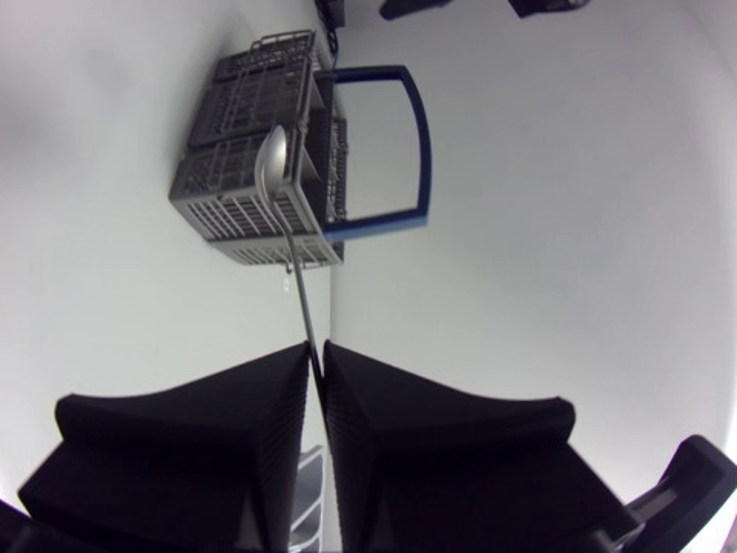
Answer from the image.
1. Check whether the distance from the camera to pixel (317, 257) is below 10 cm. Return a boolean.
false
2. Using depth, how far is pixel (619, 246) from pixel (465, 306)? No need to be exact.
44 cm
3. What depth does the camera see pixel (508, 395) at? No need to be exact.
69 cm
